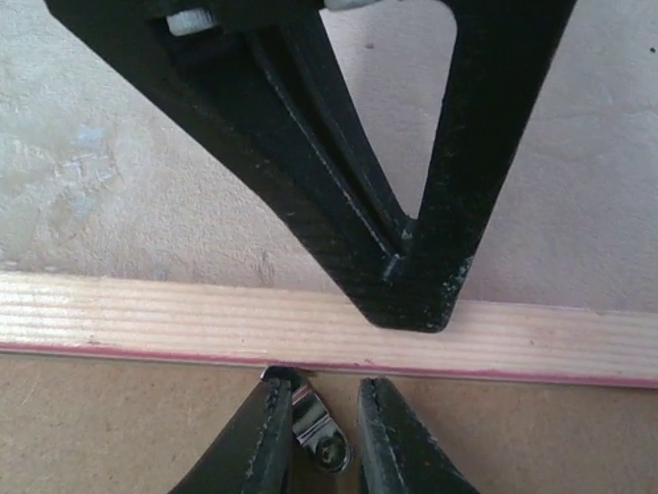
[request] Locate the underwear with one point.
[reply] The camera can't see the underwear from here.
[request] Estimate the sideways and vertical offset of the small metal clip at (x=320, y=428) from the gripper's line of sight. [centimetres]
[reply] 0.1 centimeters left and 0.7 centimeters down, then it's aligned.
